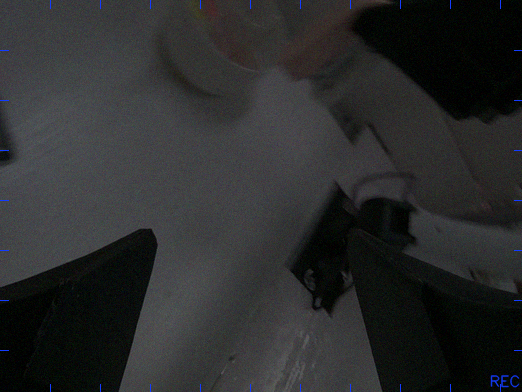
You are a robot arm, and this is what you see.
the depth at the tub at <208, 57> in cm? Approx. 36.7 cm
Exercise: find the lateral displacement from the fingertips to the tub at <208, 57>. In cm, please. 5.7 cm to the left
